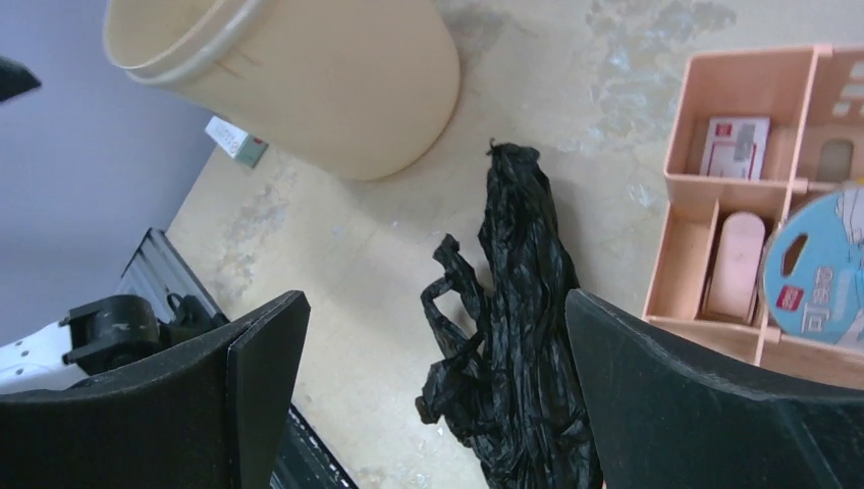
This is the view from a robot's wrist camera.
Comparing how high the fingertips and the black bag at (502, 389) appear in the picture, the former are higher.
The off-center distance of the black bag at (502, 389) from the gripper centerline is 0.04 m right.
